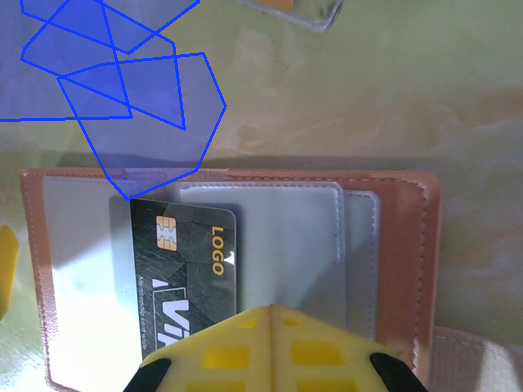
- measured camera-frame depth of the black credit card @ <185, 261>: 0.111 metres
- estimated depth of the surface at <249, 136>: 0.101 metres
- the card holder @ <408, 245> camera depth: 0.084 metres
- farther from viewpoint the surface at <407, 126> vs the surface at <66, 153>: The surface at <66, 153>
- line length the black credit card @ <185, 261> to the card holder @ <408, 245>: 0.072 metres
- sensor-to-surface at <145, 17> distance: 0.111 metres
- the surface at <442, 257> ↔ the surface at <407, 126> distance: 0.035 metres
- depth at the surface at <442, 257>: 0.082 metres
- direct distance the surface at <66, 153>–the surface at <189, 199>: 0.071 metres
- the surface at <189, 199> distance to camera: 0.108 metres
